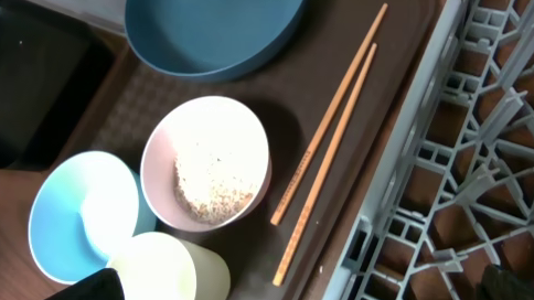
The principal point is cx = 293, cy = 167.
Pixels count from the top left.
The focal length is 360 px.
Relative to the gripper's fingertips, what are the x, y and z of the white cup? Camera axes x right, y down, z forward; units centimetres.
Answer: (-8.4, 5.0, 15.0)
